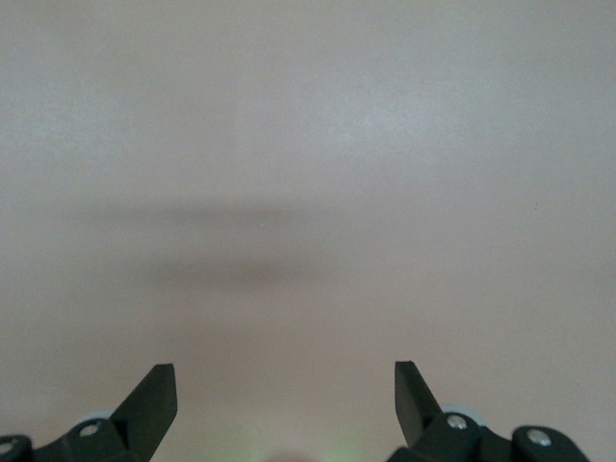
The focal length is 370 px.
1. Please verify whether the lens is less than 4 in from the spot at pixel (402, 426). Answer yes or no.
No.
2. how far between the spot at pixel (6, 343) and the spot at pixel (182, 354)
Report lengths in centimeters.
31.6 cm.
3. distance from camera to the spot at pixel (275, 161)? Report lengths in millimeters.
581 mm.
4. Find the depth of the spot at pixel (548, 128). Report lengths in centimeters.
55.6 cm.
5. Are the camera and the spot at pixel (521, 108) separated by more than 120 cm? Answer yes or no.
No.
